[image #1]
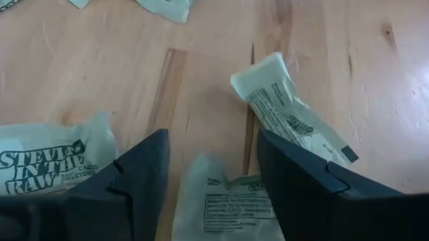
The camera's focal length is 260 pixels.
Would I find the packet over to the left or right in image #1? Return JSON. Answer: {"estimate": "left"}
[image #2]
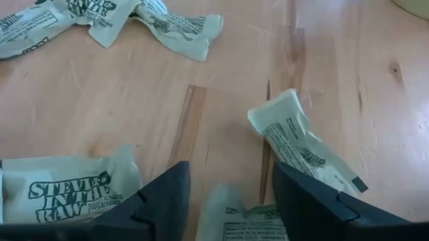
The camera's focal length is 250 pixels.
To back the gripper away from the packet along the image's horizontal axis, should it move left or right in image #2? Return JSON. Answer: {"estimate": "right"}
